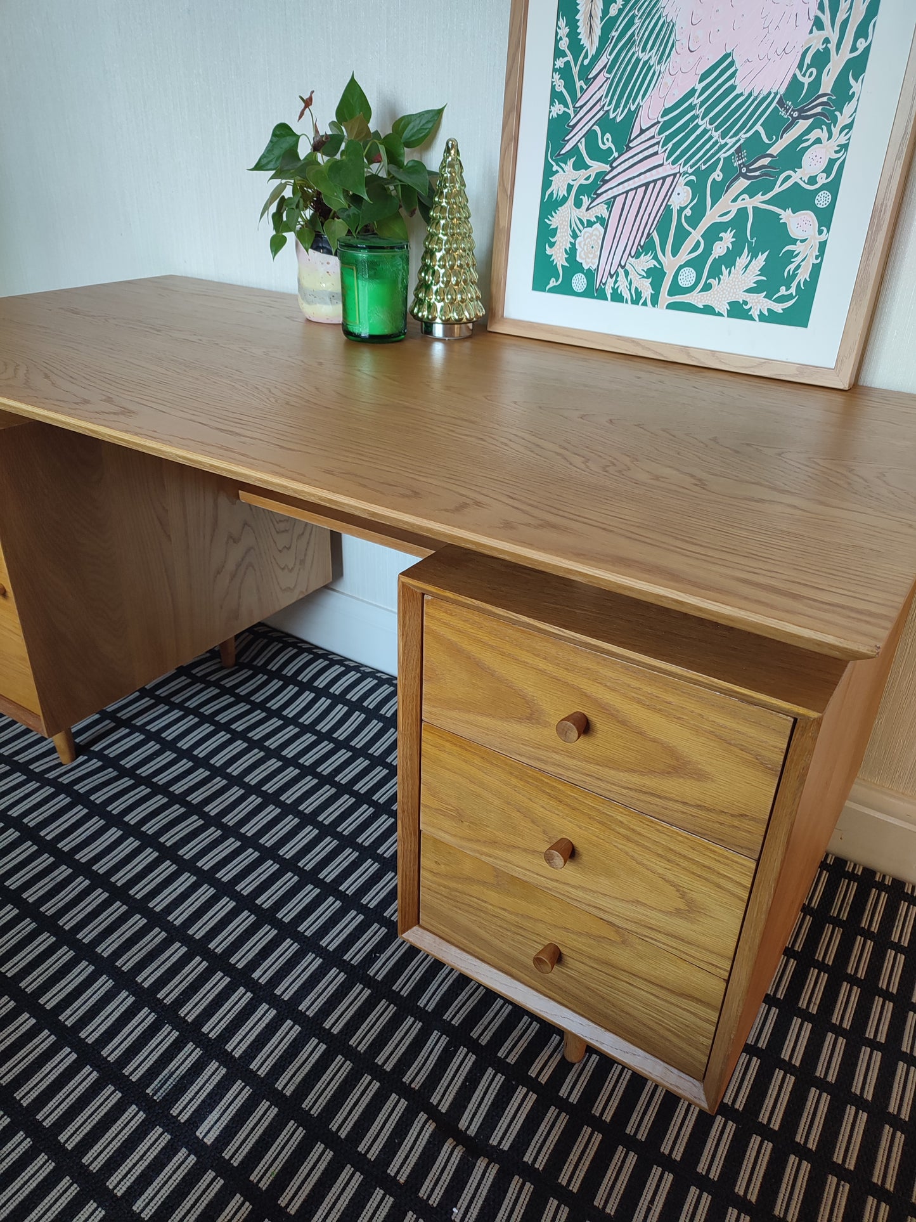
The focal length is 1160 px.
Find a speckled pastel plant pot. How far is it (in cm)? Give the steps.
Position in the image: (319, 284)
Opposite edges: (313, 246), (325, 321)
Size in pixels = sqrt((325 - 313)^2 + (321 - 246)^2) = 76 px
True size: about 9.8 cm
Distance from the camera = focal length * true size / size in pixels = 1160 * 9.8 / 76 = 149.6 cm
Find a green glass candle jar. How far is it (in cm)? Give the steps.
Position in the image: (374, 287)
Opposite edges: (371, 236), (376, 342)
Size in pixels = sqrt((376 - 371)^2 + (342 - 236)^2) = 106 px
True size: about 12.8 cm
Distance from the camera = focal length * true size / size in pixels = 1160 * 12.8 / 106 = 140.1 cm
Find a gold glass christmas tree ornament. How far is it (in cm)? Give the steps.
Position in the image: (447, 259)
Opposite edges: (445, 337), (452, 139)
Size in pixels = sqrt((452 - 445)^2 + (337 - 139)^2) = 198 px
True size: about 24.1 cm
Distance from the camera = focal length * true size / size in pixels = 1160 * 24.1 / 198 = 141.2 cm
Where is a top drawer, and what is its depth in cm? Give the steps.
Position in the image: (624, 725)
Opposite edges: (423, 652), (774, 791)
Size in pixels = sqrt((774 - 423)^2 + (791 - 652)^2) = 378 px
True size: about 33.3 cm
Distance from the camera = focal length * true size / size in pixels = 1160 * 33.3 / 378 = 102.2 cm
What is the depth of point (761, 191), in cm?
124.8
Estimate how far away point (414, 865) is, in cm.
123.9
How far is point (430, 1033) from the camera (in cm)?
130.0
